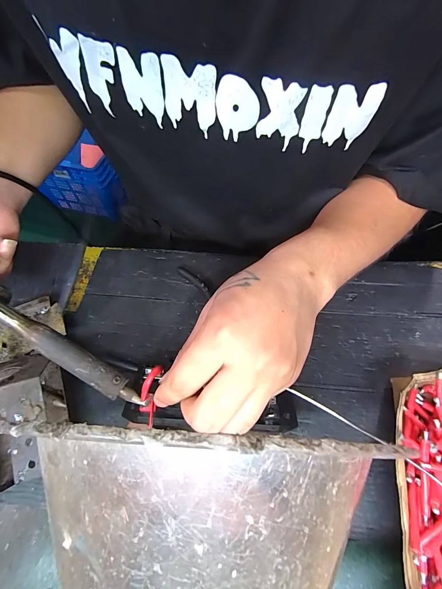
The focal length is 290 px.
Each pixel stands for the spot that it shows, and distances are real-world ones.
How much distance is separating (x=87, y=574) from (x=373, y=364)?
26.7 cm

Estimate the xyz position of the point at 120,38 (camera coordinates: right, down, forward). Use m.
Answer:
(-0.070, -0.179, 0.203)

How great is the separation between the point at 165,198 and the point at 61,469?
309 mm

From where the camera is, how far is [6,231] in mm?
284

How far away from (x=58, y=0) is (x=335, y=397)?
371 mm

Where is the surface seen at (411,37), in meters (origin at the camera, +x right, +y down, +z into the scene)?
(0.111, -0.151, 0.170)

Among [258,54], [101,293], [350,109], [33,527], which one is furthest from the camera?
[101,293]

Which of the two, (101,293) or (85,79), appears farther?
(101,293)

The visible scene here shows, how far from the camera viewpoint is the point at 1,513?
23.5cm

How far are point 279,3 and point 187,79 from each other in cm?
7.7

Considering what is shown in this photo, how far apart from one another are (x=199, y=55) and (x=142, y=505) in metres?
0.255

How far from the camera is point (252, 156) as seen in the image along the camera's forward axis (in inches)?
10.30

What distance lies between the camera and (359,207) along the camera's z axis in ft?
0.871

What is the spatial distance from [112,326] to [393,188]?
309 millimetres

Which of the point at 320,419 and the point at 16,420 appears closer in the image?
the point at 16,420

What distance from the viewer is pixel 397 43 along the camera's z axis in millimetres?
174

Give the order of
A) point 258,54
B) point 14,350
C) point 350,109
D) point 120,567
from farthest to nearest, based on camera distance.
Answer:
point 14,350
point 350,109
point 258,54
point 120,567

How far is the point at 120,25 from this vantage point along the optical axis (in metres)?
0.196

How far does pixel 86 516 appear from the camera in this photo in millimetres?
106

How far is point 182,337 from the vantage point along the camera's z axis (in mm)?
304

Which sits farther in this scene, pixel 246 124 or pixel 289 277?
pixel 246 124

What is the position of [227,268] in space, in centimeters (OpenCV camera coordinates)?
(0.8, -3.1, 34.6)

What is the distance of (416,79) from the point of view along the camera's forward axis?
0.190 meters
